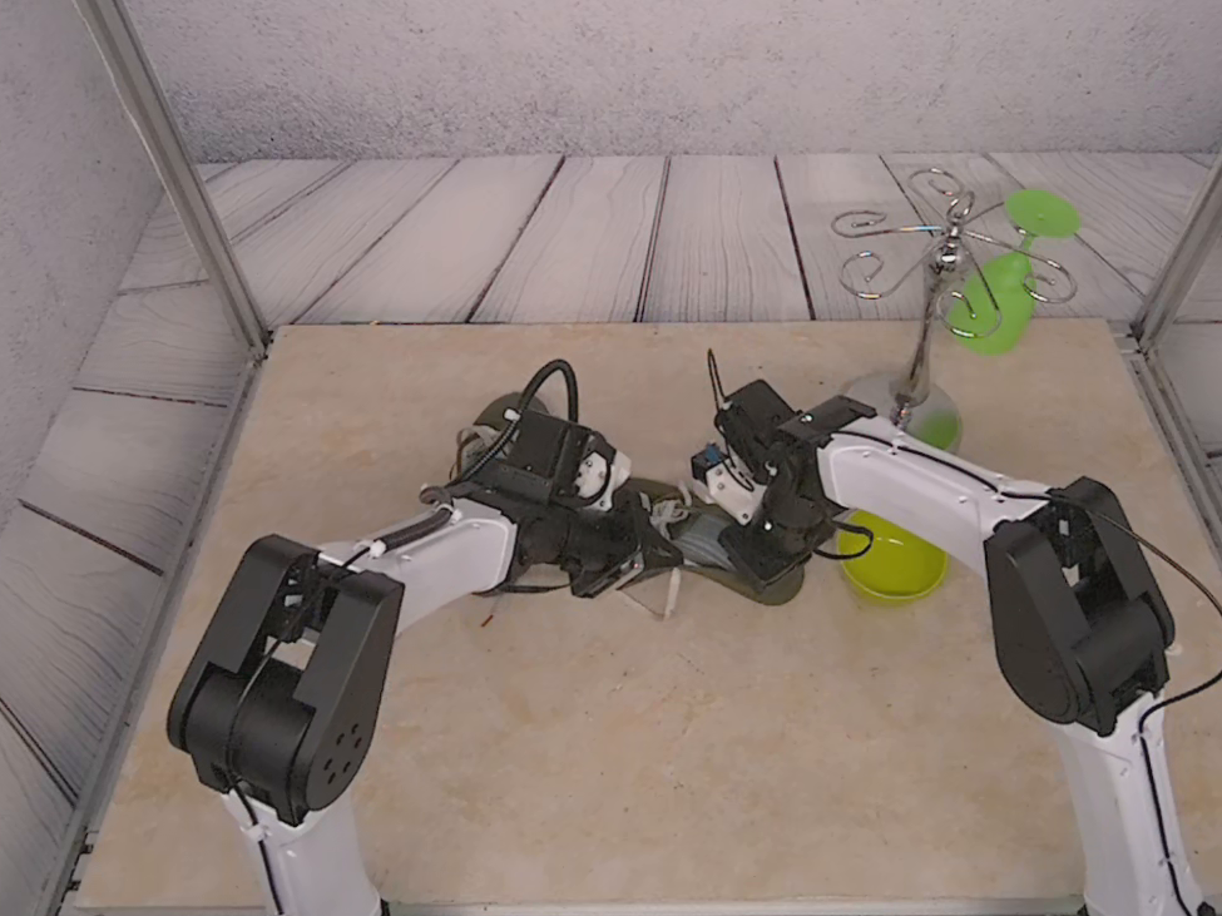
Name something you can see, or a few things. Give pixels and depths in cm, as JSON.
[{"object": "green plastic wine glass", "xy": [983, 320], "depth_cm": 103.4}]
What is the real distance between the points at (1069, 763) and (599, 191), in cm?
76.6
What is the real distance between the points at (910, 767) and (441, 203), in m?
0.795
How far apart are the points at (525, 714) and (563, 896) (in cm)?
16.6
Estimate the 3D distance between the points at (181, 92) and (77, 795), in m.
0.716
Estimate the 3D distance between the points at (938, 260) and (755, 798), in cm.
53.2
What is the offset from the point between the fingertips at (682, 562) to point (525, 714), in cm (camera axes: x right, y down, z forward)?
-15.1, 14.4, -1.5
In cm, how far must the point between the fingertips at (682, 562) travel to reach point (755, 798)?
22.3
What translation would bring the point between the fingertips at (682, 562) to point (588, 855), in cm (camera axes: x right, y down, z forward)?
-8.5, 24.0, -9.6
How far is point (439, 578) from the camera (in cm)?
61.5
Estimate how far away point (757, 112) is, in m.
1.043
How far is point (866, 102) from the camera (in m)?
1.031
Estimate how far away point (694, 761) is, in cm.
88.0
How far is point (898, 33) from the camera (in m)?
0.972
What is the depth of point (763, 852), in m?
0.828
